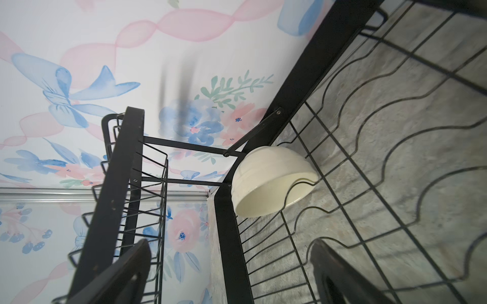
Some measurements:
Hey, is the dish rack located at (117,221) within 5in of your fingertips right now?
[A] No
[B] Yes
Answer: [B]
